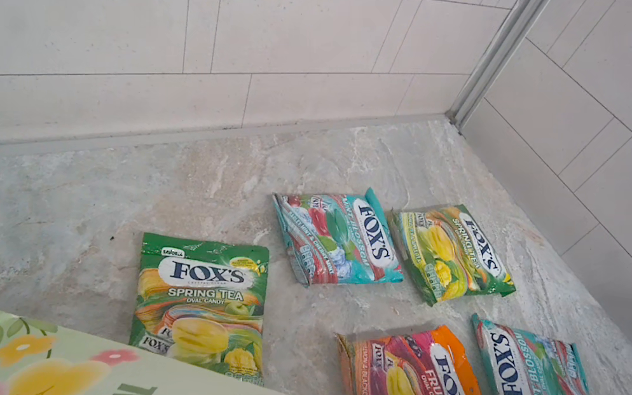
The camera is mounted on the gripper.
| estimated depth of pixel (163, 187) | 51.9 centimetres |
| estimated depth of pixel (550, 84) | 73.6 centimetres |
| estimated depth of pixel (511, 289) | 57.4 centimetres |
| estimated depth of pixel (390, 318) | 50.5 centimetres |
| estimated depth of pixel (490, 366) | 48.1 centimetres |
